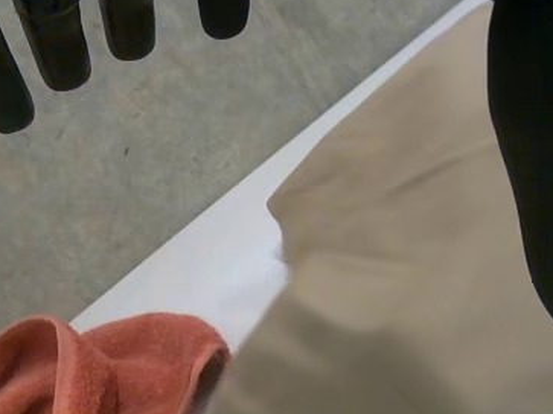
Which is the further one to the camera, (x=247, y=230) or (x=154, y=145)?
(x=154, y=145)

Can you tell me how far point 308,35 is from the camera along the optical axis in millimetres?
674

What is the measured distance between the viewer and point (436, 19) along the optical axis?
737 mm

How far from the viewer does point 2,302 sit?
1.875 ft

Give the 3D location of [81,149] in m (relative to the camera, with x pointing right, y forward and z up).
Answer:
(-0.193, 0.588, 0.056)

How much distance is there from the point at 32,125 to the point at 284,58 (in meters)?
0.27

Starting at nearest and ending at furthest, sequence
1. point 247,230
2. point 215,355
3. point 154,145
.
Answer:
1. point 215,355
2. point 247,230
3. point 154,145

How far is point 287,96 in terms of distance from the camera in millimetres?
672

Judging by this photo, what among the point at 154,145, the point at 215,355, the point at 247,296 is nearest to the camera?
the point at 215,355

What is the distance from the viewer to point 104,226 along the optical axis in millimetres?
605

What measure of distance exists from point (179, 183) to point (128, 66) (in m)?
0.13

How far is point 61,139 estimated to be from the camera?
57.9 cm

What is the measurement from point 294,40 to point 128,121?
202 millimetres

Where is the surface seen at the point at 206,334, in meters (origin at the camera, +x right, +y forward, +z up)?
(-0.039, 0.326, -0.071)

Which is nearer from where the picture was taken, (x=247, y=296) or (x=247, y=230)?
(x=247, y=296)

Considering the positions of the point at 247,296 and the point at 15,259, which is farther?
the point at 15,259

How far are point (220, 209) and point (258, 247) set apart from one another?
157mm

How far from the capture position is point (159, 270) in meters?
0.57

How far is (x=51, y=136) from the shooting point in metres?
0.57

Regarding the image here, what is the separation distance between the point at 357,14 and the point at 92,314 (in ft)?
1.43

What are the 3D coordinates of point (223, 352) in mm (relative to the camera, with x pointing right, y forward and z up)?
(-29, 315, -78)

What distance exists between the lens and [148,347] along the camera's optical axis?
0.38m

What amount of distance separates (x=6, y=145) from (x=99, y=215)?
110 mm
